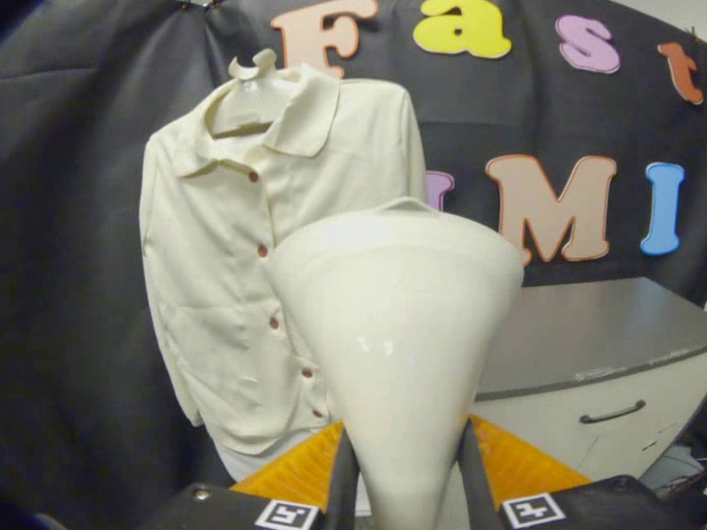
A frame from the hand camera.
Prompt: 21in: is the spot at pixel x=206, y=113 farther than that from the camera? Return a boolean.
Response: False

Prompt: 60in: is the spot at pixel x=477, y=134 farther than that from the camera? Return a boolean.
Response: False

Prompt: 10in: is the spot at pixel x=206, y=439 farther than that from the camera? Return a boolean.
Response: True

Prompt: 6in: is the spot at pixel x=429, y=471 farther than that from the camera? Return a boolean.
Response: False

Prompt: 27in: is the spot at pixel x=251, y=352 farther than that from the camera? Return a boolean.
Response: False

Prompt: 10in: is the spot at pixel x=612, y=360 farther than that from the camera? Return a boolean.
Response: True

